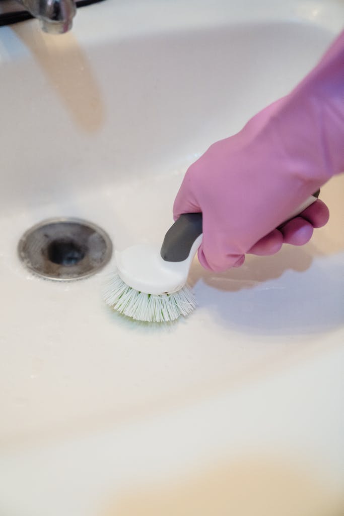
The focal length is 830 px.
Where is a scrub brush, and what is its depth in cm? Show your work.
Pixel: (160, 272)
Endpoints: (113, 308), (317, 192)
Size in pixels = sqrt((317 - 113)**2 + (308 - 192)**2) = 235 px
Physical size ~ 16.2 cm
Distance from the camera = focal length * physical size / size in pixels = 830 * 16.2 / 235 = 57.2 cm
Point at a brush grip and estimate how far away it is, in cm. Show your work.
Pixel: (193, 230)
Endpoints: (162, 245), (318, 196)
Size in pixels = sqrt((318 - 162)**2 + (245 - 196)**2) = 164 px
Physical size ~ 11.0 cm
Distance from the camera = focal length * physical size / size in pixels = 830 * 11.0 / 164 = 55.7 cm
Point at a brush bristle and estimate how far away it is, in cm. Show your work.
Pixel: (148, 303)
Endpoints: (104, 296), (193, 309)
Size in pixels = sqrt((193 - 104)**2 + (309 - 296)**2) = 90 px
Physical size ~ 6.3 cm
Distance from the camera = focal length * physical size / size in pixels = 830 * 6.3 / 90 = 58.1 cm
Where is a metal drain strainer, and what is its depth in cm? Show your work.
Pixel: (64, 249)
Endpoints: (18, 249), (112, 248)
Size in pixels = sqrt((112 - 18)**2 + (249 - 248)**2) = 94 px
Physical size ~ 7.4 cm
Distance from the camera = focal length * physical size / size in pixels = 830 * 7.4 / 94 = 65.3 cm
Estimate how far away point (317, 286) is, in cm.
60.5
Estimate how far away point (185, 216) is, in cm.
55.8
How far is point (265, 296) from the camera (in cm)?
60.9
